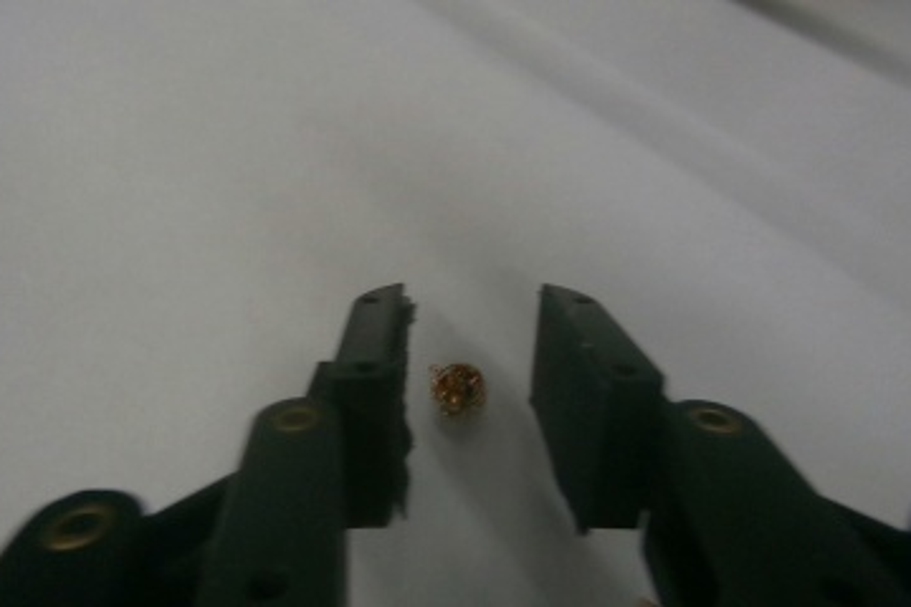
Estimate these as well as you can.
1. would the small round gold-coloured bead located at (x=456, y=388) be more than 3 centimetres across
No
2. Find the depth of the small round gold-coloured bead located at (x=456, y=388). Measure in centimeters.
13
